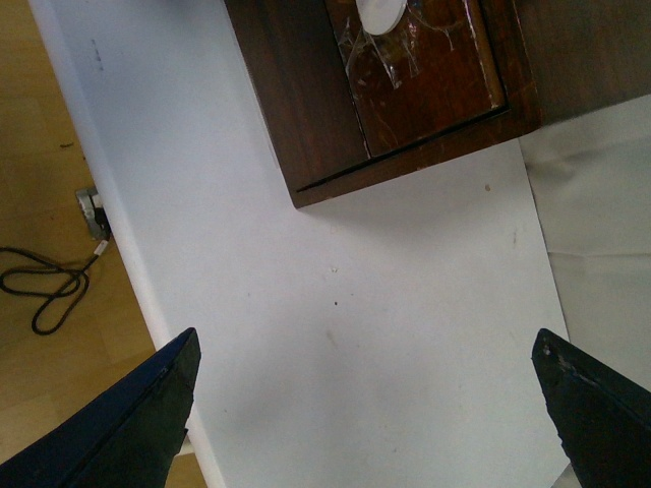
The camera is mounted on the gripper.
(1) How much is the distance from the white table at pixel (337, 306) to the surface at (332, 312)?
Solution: 0.7 centimetres.
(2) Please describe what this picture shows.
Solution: A dark brown wooden piece of furniture rests on a white surface with a few small marks, with dark gripper fingers at the lower corners and a black cable on the wood-toned floor to the left.
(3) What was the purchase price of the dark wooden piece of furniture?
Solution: The photo does not show what the furniture cost, so its price cannot be determined.
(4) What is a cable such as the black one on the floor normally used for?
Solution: Carrying electrical power or data.
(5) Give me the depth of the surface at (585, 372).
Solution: 8.2 centimetres.
